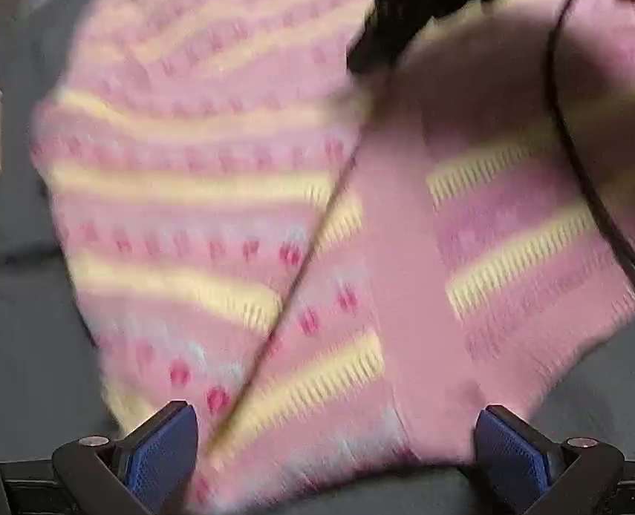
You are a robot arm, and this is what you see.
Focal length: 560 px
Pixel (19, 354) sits 0.23 m from the camera.
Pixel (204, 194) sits 0.22 m from the camera.
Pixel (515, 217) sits 0.19 m from the camera.
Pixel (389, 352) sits 0.17 m from the camera.
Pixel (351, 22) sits 0.31 m from the camera.
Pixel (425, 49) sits 0.26 m from the camera.
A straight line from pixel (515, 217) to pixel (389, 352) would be 0.07 m long.
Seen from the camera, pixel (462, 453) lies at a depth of 0.15 m.
